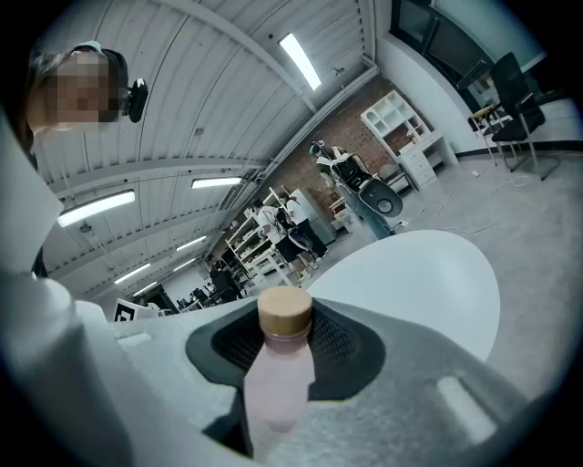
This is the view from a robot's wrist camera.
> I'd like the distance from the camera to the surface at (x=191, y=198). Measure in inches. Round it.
118in
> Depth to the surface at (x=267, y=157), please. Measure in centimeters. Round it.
370cm
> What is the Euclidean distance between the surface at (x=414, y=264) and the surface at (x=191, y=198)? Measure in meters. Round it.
3.97m
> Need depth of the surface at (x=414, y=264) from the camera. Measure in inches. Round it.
10in
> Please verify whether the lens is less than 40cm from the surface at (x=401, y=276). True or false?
true
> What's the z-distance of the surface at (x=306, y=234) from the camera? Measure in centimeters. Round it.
275cm
